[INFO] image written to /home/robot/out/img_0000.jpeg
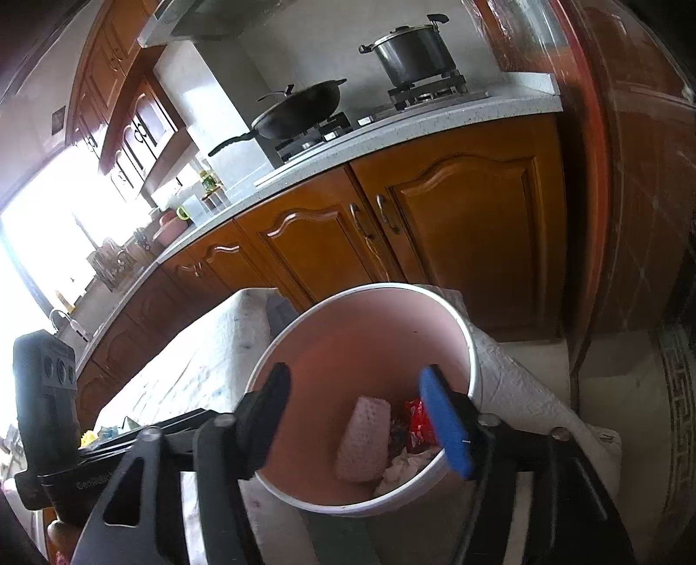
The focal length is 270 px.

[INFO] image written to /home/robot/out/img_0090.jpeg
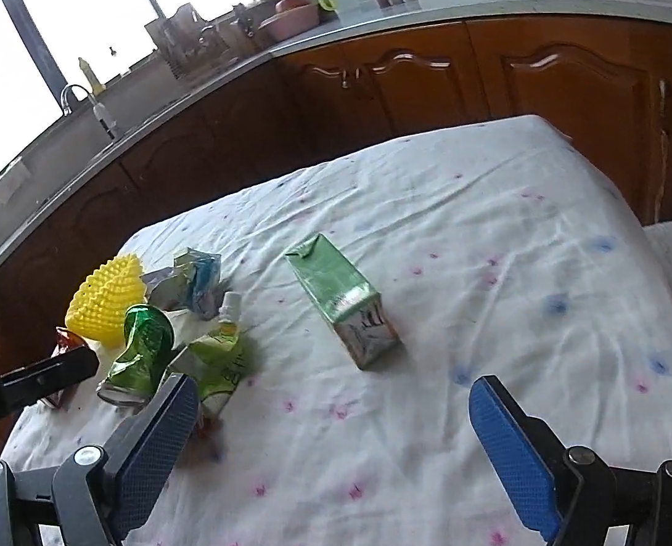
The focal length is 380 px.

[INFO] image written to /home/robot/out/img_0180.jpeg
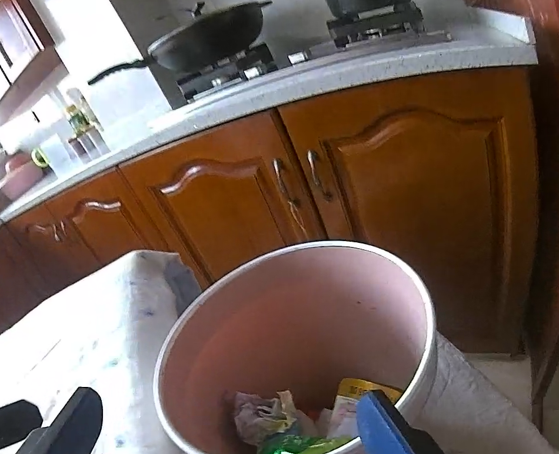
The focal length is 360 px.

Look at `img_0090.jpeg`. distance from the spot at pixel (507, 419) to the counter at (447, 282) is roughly 168 millimetres
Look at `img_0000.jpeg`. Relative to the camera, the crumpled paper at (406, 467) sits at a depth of 246 millimetres.
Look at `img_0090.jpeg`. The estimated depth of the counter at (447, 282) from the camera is 249 millimetres.
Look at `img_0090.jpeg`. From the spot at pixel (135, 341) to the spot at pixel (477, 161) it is 337 millimetres.
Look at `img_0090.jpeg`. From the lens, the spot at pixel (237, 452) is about 213 millimetres away.
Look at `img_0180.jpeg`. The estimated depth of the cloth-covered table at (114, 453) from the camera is 205 millimetres.
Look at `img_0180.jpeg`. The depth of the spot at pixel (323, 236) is 765 millimetres.
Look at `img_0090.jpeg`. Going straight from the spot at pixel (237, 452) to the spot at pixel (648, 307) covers 264 millimetres.
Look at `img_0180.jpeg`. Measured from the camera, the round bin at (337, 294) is 320 millimetres away.
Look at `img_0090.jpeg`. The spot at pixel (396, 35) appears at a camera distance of 803 millimetres.
